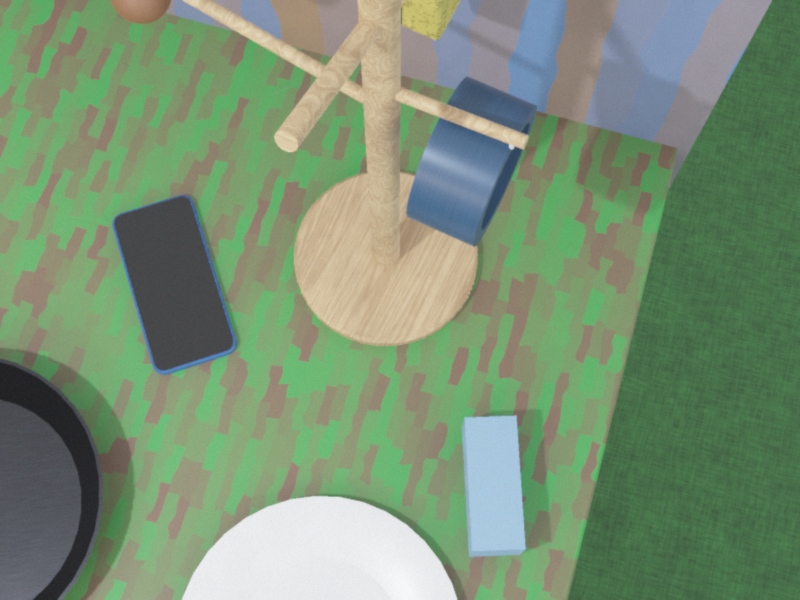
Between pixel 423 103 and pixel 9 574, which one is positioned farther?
pixel 9 574

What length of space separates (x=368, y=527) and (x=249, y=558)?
0.321 feet

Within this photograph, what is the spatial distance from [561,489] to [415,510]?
12.1 centimetres

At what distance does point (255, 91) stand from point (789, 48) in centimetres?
129.0

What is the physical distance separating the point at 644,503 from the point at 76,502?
1.091 m

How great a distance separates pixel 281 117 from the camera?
1.123m

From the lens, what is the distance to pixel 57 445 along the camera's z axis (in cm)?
103.1

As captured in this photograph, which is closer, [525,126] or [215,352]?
[525,126]

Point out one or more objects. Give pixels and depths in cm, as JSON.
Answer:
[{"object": "phone", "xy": [174, 285], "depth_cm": 106.8}, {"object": "block", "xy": [493, 486], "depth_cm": 98.3}]

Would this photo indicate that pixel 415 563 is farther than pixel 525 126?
Yes

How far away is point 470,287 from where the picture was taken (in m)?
1.064

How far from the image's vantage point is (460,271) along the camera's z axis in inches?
41.97

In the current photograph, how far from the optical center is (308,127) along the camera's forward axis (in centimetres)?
62.2

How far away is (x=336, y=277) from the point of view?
1.064 metres

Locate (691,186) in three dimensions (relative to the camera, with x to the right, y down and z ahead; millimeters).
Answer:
(477, -186, 2046)

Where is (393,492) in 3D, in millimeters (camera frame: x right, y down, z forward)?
(-5, 158, 1024)

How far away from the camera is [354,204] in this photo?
1.084m

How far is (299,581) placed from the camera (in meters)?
0.999
